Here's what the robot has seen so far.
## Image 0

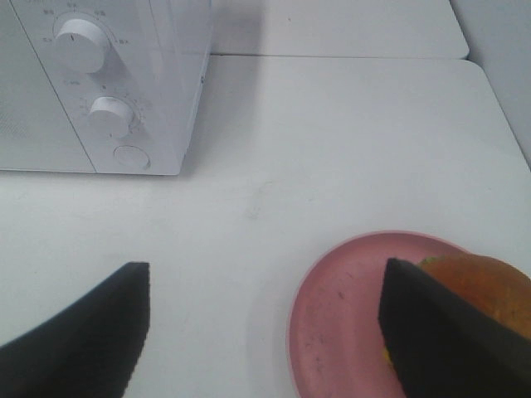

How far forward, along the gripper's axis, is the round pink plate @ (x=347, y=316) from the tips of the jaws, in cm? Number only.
19.8
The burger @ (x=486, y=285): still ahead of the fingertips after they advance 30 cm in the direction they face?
No
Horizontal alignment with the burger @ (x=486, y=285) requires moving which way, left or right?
right
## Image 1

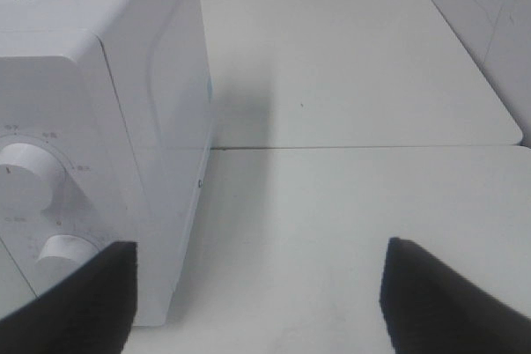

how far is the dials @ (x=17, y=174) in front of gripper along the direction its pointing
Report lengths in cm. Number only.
12.0
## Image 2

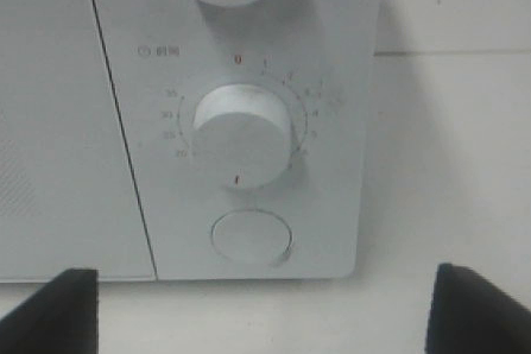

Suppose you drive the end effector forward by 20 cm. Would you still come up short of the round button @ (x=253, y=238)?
No
